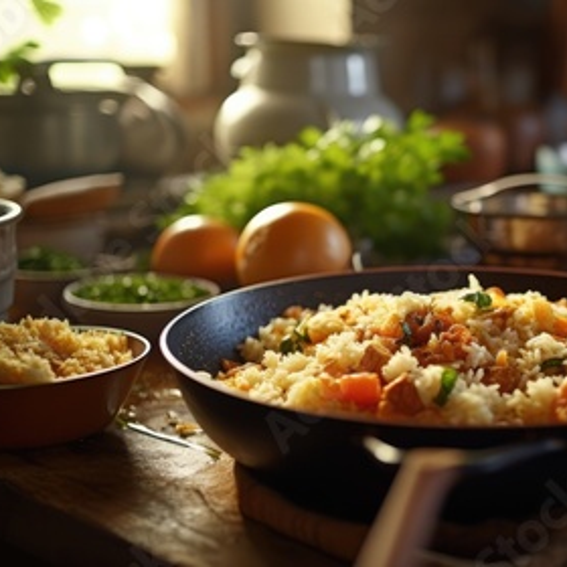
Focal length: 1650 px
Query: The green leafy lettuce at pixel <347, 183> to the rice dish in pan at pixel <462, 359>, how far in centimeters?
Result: 35.0 cm
